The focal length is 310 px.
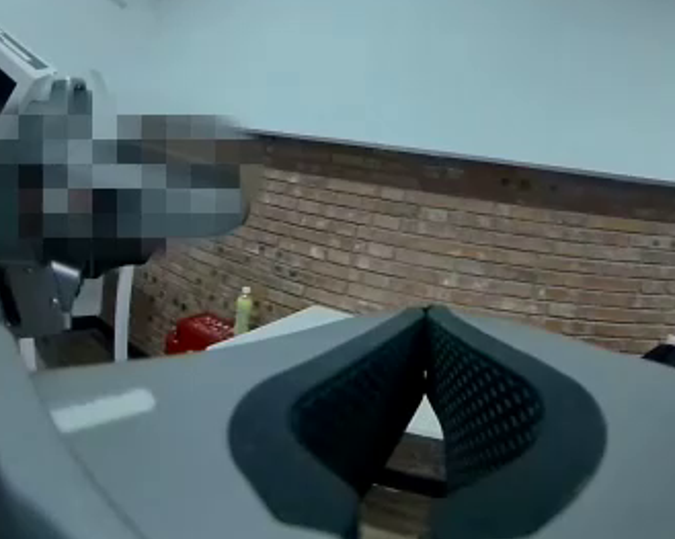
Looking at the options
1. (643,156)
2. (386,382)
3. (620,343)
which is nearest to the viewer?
(386,382)

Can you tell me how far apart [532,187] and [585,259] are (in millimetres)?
346

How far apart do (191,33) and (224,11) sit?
255 mm

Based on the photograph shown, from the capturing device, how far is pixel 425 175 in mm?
1143

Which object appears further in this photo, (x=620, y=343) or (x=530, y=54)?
(x=620, y=343)

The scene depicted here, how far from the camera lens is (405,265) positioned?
1.22 meters

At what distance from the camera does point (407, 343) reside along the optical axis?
0.11m

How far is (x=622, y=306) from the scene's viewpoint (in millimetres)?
889

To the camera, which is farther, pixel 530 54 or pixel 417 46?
pixel 417 46

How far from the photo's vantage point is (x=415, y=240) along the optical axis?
118.8cm

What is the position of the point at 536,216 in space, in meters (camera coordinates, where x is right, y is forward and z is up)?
(0.725, 0.986, 0.160)

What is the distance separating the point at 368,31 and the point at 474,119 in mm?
616

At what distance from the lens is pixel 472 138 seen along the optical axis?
36.50 inches

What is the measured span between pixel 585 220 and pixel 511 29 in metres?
0.81

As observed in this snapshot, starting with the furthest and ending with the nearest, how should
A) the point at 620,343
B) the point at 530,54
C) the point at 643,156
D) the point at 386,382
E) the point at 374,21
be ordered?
the point at 374,21
the point at 620,343
the point at 530,54
the point at 643,156
the point at 386,382

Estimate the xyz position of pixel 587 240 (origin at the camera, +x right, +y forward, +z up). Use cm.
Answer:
(90.3, 91.6, 4.5)

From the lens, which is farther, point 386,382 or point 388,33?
point 388,33

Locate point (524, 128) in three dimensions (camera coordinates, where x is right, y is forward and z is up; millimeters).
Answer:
(629, 846, 458)

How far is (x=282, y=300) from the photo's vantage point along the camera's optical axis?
57.55 inches

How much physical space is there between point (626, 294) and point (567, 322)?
259 mm

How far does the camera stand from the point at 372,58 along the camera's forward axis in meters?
1.04

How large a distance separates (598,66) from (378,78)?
87.5 centimetres

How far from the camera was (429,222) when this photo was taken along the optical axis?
3.799ft
